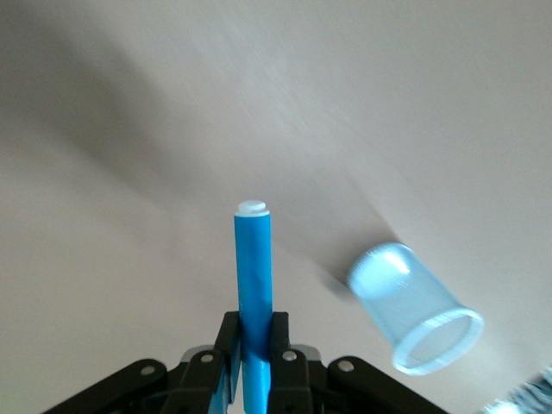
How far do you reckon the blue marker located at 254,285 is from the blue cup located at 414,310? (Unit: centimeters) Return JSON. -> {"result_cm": 21.4}
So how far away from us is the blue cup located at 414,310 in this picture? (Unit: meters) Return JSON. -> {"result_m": 0.295}
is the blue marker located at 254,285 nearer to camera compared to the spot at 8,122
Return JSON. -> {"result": true}
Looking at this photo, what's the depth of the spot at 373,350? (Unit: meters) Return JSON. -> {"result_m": 0.470}
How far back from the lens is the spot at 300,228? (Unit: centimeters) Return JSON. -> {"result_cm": 30.7}
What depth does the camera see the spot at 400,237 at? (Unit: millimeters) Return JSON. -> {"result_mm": 355}
